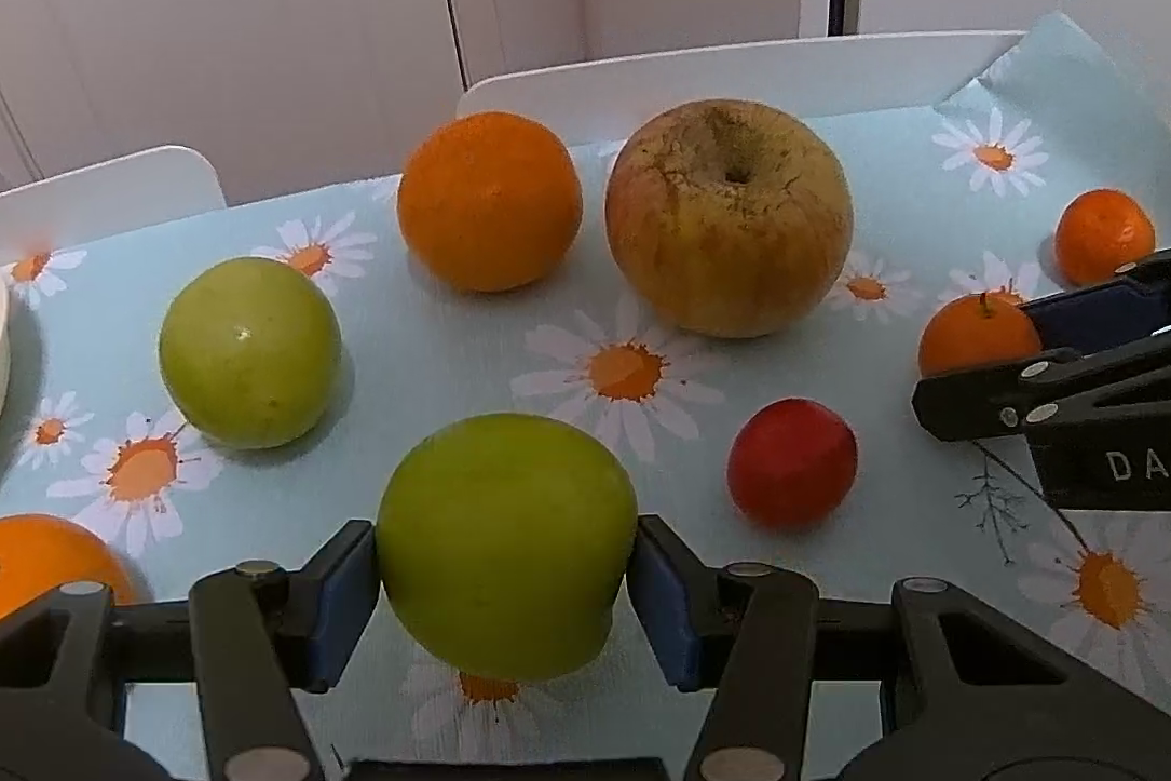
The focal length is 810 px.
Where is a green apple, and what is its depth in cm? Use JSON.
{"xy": [506, 520], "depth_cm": 13.0}
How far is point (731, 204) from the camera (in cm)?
20.3
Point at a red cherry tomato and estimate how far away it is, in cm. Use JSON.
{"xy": [794, 452], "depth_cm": 18.2}
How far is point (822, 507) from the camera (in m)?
0.182
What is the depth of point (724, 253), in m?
0.203
